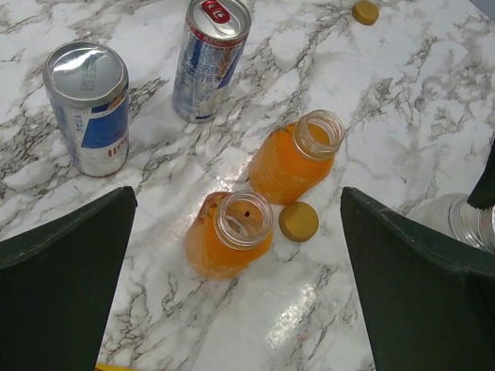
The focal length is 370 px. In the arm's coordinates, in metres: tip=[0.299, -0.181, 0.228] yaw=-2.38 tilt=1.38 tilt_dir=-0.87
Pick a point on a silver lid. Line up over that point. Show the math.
Silver lid: pixel (85, 74)
Going straight down, the gripper lands at: (181, 278)
Error right in the image ≈ -0.085 m
Error up in the image ≈ 0.101 m
Image right, in the arm's axes = (cos(yaw), sin(yaw)) = (cos(-2.38), sin(-2.38)) = (-0.724, -0.690)
Image up, in the arm's axes = (-sin(yaw), cos(yaw)) = (0.690, -0.724)
Move = error right × image right + error up × image up = -0.085 × (-0.724, -0.690) + 0.101 × (0.690, -0.724) = (0.131, -0.014) m
New position = tip + move = (0.299, -0.181) + (0.131, -0.014) = (0.430, -0.195) m
Length of the move = √(0.131² + (-0.014)²) = 0.132 m
Lined up already (within 0.02 m)? 0.132 ≥ 0.02, so no
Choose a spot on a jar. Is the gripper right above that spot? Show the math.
Jar: pixel (294, 159)
Going straight down, the gripper lands at: (181, 278)
Error right in the image ≈ 0.076 m
Error up in the image ≈ 0.085 m
Image right, in the arm's axes = (cos(yaw), sin(yaw)) = (cos(-2.38), sin(-2.38)) = (-0.724, -0.690)
Image up, in the arm's axes = (-sin(yaw), cos(yaw)) = (0.690, -0.724)
Move = error right × image right + error up × image up = 0.076 × (-0.724, -0.690) + 0.085 × (0.690, -0.724) = (0.004, -0.114) m
New position = tip + move = (0.299, -0.181) + (0.004, -0.114) = (0.303, -0.295) m
Length of the move = √(0.004² + (-0.114)²) = 0.114 m
Lined up (within 0.02 m)? 0.114 ≥ 0.02, so no
